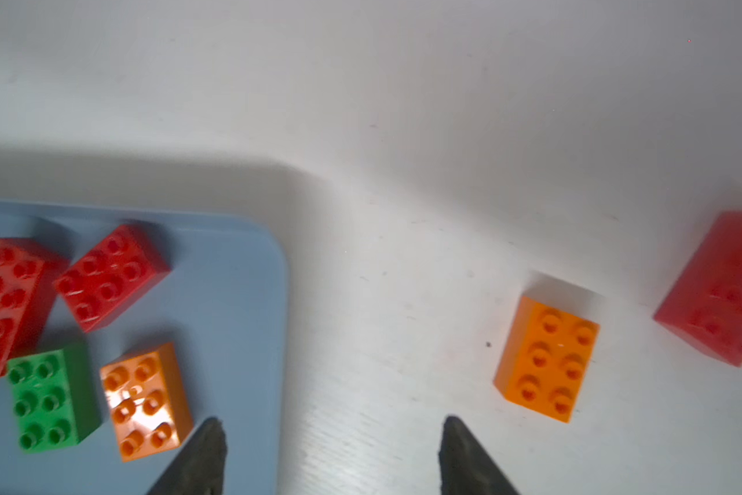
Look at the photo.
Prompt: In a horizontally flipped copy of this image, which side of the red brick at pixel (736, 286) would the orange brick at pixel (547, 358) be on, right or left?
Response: right

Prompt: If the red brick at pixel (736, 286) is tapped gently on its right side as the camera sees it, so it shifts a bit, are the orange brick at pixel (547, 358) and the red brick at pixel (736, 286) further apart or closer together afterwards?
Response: closer together

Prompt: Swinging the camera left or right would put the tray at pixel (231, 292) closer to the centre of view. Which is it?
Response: left

